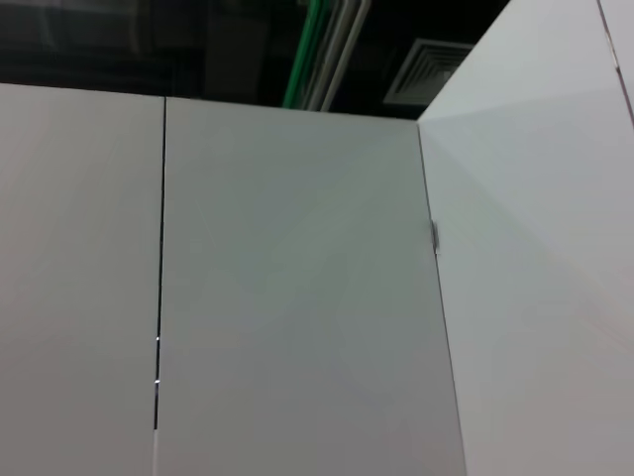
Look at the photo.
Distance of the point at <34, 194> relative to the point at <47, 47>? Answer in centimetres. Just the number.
272.6

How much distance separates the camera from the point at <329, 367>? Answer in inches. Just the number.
30.3

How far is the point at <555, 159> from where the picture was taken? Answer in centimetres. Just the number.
65.7

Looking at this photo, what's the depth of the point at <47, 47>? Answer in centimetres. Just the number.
310.5

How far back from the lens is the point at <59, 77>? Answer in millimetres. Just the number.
3319

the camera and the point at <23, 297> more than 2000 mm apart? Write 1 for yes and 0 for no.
0

